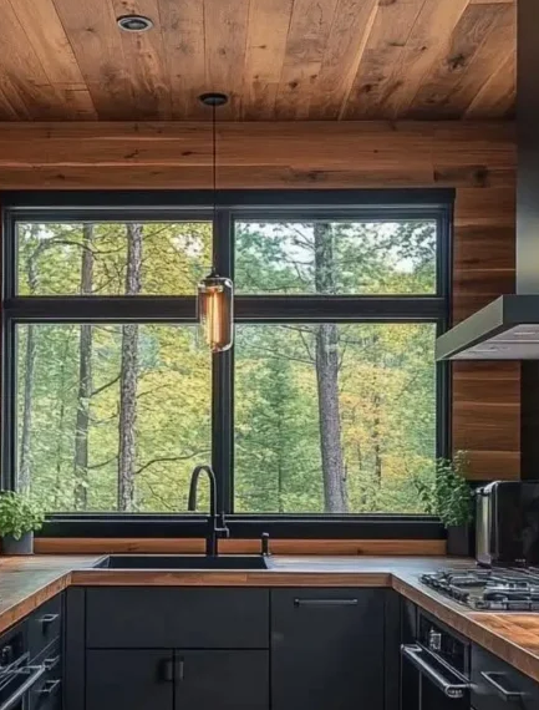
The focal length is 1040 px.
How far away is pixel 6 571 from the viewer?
3.53m

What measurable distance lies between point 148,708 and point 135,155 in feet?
7.34

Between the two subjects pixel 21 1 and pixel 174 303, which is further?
pixel 174 303

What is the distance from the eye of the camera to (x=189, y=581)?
3495mm

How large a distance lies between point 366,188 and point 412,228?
0.27 m

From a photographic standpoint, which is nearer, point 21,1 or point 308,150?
point 21,1

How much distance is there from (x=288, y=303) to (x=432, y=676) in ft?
6.61

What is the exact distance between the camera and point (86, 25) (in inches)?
136

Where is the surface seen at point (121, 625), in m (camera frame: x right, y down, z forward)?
(-0.51, 0.93, 3.49)

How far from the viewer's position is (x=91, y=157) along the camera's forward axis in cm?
439

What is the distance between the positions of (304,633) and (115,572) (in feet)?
2.23

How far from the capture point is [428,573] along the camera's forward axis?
348 centimetres

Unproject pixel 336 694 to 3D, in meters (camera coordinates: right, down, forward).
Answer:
(0.23, 1.15, 3.48)

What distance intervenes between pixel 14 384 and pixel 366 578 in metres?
1.78

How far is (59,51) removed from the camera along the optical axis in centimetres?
368

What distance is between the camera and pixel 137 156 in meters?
4.40

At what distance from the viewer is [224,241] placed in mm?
4475

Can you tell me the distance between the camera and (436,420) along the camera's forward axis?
442 cm

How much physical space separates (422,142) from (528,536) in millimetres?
1716

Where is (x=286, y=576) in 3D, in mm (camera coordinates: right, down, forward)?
(60, 752, 3507)
